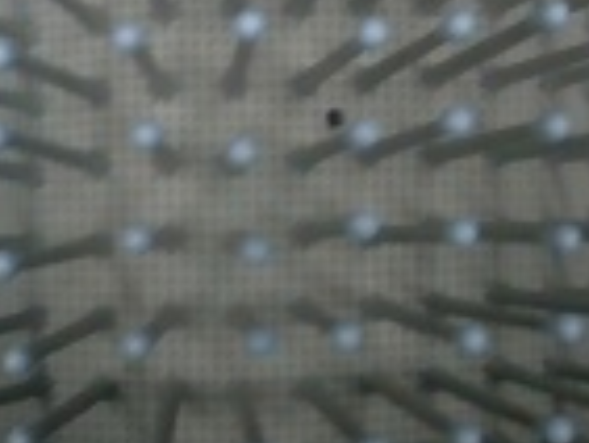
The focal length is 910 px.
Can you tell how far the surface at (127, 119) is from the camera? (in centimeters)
Looking through the camera, the surface at (127, 119) is about 9.8 cm away.
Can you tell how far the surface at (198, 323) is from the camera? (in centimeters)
Looking through the camera, the surface at (198, 323) is about 10.2 cm away.
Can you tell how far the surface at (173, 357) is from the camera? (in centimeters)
Looking through the camera, the surface at (173, 357) is about 10.2 cm away.
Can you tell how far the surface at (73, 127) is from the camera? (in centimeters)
Looking through the camera, the surface at (73, 127) is about 9.4 cm away.
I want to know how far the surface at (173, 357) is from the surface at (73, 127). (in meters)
From the surface at (173, 357) to the surface at (73, 127) it is 0.028 m.
